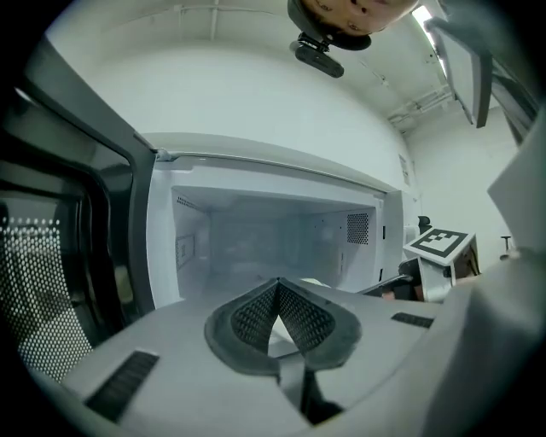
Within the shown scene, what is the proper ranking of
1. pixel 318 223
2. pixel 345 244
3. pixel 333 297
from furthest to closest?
pixel 318 223 → pixel 345 244 → pixel 333 297

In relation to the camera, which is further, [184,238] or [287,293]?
[184,238]

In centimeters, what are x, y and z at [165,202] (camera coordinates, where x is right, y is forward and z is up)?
(-9.6, 9.5, 1.3)

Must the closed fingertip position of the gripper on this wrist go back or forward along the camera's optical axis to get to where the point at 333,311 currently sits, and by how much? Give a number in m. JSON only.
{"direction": "back", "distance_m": 0.056}

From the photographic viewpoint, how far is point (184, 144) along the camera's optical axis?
8.5 cm

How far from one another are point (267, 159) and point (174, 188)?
0.300 feet

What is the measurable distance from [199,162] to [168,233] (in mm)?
72

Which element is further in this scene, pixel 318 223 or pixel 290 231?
pixel 290 231

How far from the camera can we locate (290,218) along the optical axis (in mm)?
410

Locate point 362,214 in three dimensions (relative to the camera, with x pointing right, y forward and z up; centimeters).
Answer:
(16.0, 20.8, 0.4)

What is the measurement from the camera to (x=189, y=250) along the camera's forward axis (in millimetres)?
233

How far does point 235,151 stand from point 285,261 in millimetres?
367

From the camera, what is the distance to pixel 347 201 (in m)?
0.16

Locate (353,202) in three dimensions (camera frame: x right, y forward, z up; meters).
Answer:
(0.111, 0.164, 0.020)

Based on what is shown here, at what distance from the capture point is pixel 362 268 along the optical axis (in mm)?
198

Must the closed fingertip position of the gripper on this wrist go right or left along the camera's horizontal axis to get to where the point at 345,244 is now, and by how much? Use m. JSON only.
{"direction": "right", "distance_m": 0.136}

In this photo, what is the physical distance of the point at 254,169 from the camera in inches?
4.71

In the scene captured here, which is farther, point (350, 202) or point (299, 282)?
point (350, 202)

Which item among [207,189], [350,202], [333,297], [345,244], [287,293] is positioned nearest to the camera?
[333,297]

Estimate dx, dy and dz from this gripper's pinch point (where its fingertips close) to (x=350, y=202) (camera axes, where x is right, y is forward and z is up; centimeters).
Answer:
(9.6, 5.2, 7.3)

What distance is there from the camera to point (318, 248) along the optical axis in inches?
12.52

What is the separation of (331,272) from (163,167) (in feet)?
1.10

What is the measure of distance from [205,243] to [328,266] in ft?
1.03

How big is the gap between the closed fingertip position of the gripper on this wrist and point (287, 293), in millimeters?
24

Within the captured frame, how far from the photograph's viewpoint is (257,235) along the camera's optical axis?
382 millimetres

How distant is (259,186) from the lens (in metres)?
0.12

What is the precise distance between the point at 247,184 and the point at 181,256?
0.577 ft
